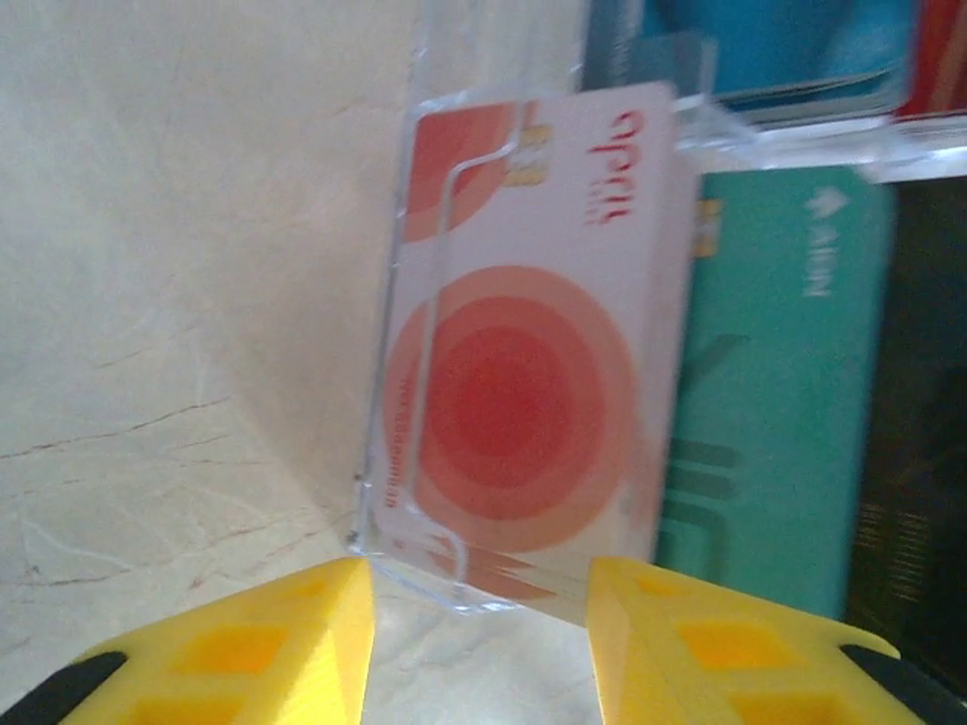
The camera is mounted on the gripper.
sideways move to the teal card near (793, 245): Right: 6 cm.
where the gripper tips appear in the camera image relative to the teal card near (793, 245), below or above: Below.
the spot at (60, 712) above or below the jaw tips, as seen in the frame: Below.
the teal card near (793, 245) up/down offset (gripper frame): Up: 5 cm.
